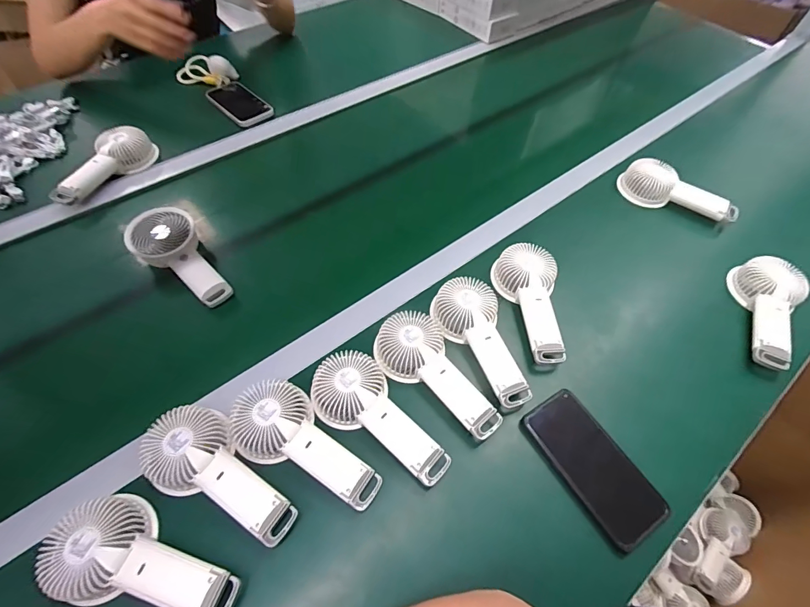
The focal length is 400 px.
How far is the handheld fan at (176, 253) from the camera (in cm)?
56.1
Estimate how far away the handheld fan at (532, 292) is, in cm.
52.8
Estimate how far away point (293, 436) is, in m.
0.399
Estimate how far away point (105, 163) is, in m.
0.619
